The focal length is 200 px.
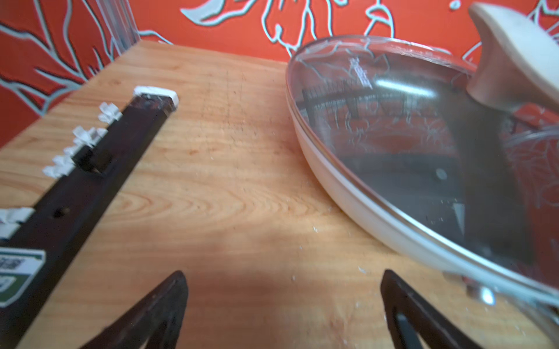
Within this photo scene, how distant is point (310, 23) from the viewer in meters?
0.389

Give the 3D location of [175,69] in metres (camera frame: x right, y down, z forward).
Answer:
(-0.186, -0.159, 0.336)

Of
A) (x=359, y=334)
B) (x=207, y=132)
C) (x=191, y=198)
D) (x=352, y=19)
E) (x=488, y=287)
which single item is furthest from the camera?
(x=352, y=19)

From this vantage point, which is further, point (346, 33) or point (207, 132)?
point (346, 33)

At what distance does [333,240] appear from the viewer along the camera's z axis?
0.181 metres

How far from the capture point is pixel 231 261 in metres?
0.158

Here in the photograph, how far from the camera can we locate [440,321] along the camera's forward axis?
0.198ft

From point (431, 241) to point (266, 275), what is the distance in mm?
114

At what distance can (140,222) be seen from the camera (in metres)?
0.168

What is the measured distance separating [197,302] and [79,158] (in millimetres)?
155

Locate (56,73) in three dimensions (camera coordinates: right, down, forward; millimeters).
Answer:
(-328, -129, 282)

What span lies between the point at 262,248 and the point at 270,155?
0.107 m

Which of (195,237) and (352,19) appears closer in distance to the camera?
(195,237)

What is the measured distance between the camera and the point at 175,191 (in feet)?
0.625

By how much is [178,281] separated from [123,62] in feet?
1.285

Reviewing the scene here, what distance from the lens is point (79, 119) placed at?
0.235m

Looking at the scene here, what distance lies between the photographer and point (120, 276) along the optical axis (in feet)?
0.465

